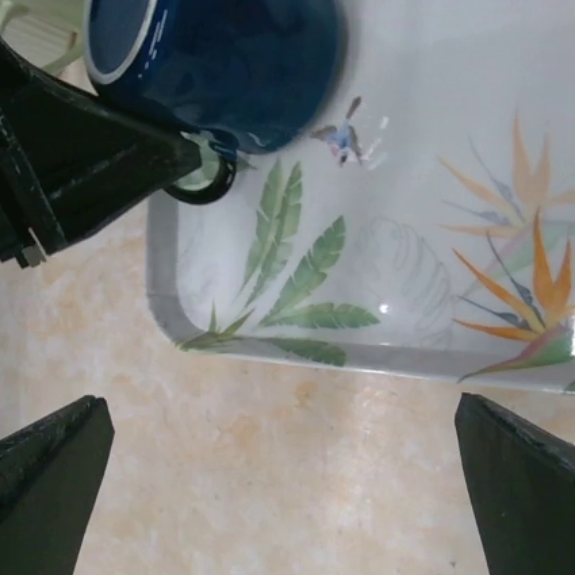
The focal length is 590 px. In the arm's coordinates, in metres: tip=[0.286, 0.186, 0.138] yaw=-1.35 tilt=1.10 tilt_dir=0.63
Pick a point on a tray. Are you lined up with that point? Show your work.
Tray: at (539, 221)
Spot straight below the gripper: (466, 396)
Offset right in the image: about 0.034 m
Offset up in the image: about 0.068 m
Image right, in the arm's axes = (cos(yaw), sin(yaw)) = (cos(-1.35), sin(-1.35)) = (0.219, -0.976)
Image up, in the arm's axes = (-sin(yaw), cos(yaw)) = (0.976, 0.219)
Move = offset right * image right + offset up * image up = 0.034 * (0.219, -0.976) + 0.068 * (0.976, 0.219) = (0.074, -0.018) m
New position = tip + move = (0.286, 0.186) + (0.074, -0.018) = (0.360, 0.168) m
Length of the move = sqrt(0.074^2 + (-0.018)^2) = 0.076 m
Lined up (within 0.02 m)? 0.076 >= 0.02, so no
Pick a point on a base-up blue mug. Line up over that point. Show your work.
Base-up blue mug: at (215, 65)
Spot straight below the gripper: (466, 396)
Offset right in the image: about -0.071 m
Offset up in the image: about 0.134 m
Image right, in the arm's axes = (cos(yaw), sin(yaw)) = (cos(-1.35), sin(-1.35)) = (0.219, -0.976)
Image up, in the arm's axes = (-sin(yaw), cos(yaw)) = (0.976, 0.219)
Move = offset right * image right + offset up * image up = -0.071 * (0.219, -0.976) + 0.134 * (0.976, 0.219) = (0.115, 0.099) m
New position = tip + move = (0.286, 0.186) + (0.115, 0.099) = (0.401, 0.285) m
Length of the move = sqrt(0.115^2 + 0.099^2) = 0.152 m
Lined up already (within 0.02 m)? 0.152 >= 0.02, so no
